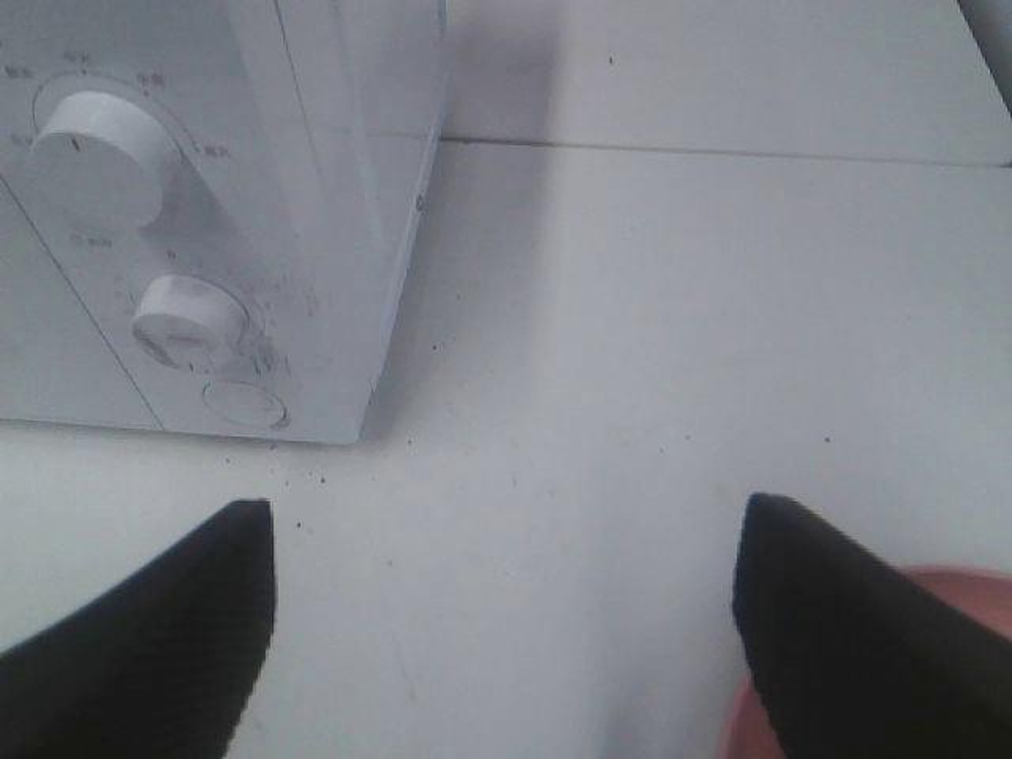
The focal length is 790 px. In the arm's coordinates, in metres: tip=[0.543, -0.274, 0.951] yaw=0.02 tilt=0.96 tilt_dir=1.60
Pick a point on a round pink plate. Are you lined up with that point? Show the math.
Round pink plate: at (978, 592)
Where the gripper would land if lowered straight down: (495, 755)
Gap right in the picture ≈ 0.189 m
Gap up in the picture ≈ 0.053 m
Picture right, in the arm's axes = (cos(yaw), sin(yaw)) = (cos(0.02), sin(0.02)) = (1.000, 0.020)
Picture up, in the arm's axes = (-sin(yaw), cos(yaw)) = (-0.020, 1.000)
Move = gap right × picture right + gap up × picture up = 0.189 × (1.000, 0.020) + 0.053 × (-0.020, 1.000) = (0.188, 0.057) m
Target = tip + move = (0.543, -0.274) + (0.188, 0.057) = (0.731, -0.217) m
Length of the move = √(0.188² + 0.057²) = 0.196 m
Lined up (within 0.02 m)? 0.196 ≥ 0.02, so no
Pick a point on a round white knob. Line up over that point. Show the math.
Round white knob: at (106, 158)
Where the gripper would land if lowered straight down: (495, 755)
Gap right in the picture ≈ -0.111 m
Gap up in the picture ≈ 0.129 m
Picture right, in the arm's axes = (cos(yaw), sin(yaw)) = (cos(0.02), sin(0.02)) = (1.000, 0.020)
Picture up, in the arm's axes = (-sin(yaw), cos(yaw)) = (-0.020, 1.000)
Move = gap right × picture right + gap up × picture up = -0.111 × (1.000, 0.020) + 0.129 × (-0.020, 1.000) = (-0.114, 0.127) m
Target = tip + move = (0.543, -0.274) + (-0.114, 0.127) = (0.429, -0.147) m
Length of the move = √((-0.114)² + 0.127²) = 0.171 m
Already lined up (within 0.02 m)? 0.171 ≥ 0.02, so no
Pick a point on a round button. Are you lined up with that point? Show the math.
Round button: at (244, 404)
Where the gripper would land if lowered straight down: (495, 755)
Gap right in the picture ≈ -0.111 m
Gap up in the picture ≈ 0.134 m
Picture right, in the arm's axes = (cos(yaw), sin(yaw)) = (cos(0.02), sin(0.02)) = (1.000, 0.020)
Picture up, in the arm's axes = (-sin(yaw), cos(yaw)) = (-0.020, 1.000)
Move = gap right × picture right + gap up × picture up = -0.111 × (1.000, 0.020) + 0.134 × (-0.020, 1.000) = (-0.114, 0.132) m
Target = tip + move = (0.543, -0.274) + (-0.114, 0.132) = (0.429, -0.142) m
Length of the move = √((-0.114)² + 0.132²) = 0.174 m
Lined up (within 0.02 m)? 0.174 ≥ 0.02, so no
